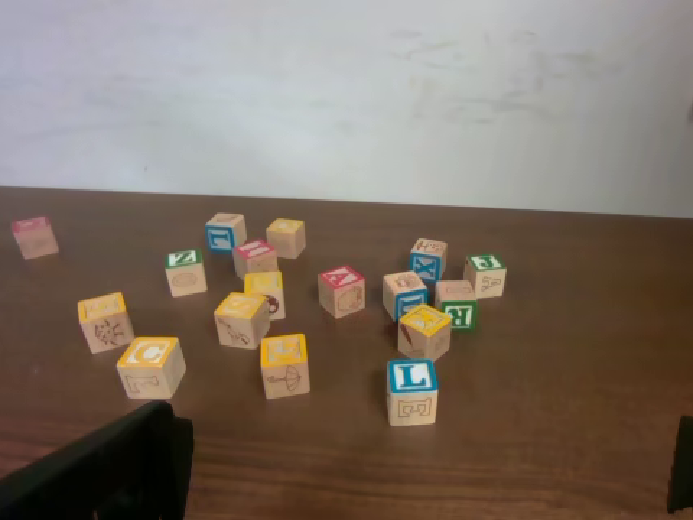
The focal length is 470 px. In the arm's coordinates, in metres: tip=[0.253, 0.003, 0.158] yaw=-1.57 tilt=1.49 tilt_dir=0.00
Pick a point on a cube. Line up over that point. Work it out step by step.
Cube: pixel (410, 373)
Where the gripper would land: below the picture
Offset right in the picture ≈ 0.003 m
Offset up in the picture ≈ 0.168 m
Picture right, in the arm's axes = (cos(yaw), sin(yaw)) = (cos(-1.57), sin(-1.57)) = (0.001, -1.000)
Picture up, in the arm's axes = (-sin(yaw), cos(yaw)) = (1.000, 0.001)
Move = offset right × picture right + offset up × picture up = 0.003 × (0.001, -1.000) + 0.168 × (1.000, 0.001) = (0.168, -0.003) m
Target = tip + move = (0.253, 0.003) + (0.168, -0.003) = (0.421, 0.000) m
Distance to move = √(0.168² + (-0.003)²) = 0.168 m
Lined up to begin with (within 0.02 m)? 0.168 ≥ 0.02, so no
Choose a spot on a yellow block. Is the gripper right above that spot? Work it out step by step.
Yellow block: pixel (283, 351)
Where the gripper would land: below the picture
Offset right in the picture ≈ -0.084 m
Offset up in the picture ≈ 0.185 m
Picture right, in the arm's axes = (cos(yaw), sin(yaw)) = (cos(-1.57), sin(-1.57)) = (0.001, -1.000)
Picture up, in the arm's axes = (-sin(yaw), cos(yaw)) = (1.000, 0.001)
Move = offset right × picture right + offset up × picture up = -0.084 × (0.001, -1.000) + 0.185 × (1.000, 0.001) = (0.185, 0.084) m
Target = tip + move = (0.253, 0.003) + (0.185, 0.084) = (0.438, 0.087) m
Distance to move = √(0.185² + 0.084²) = 0.203 m
Lined up (within 0.02 m)? 0.203 ≥ 0.02, so no
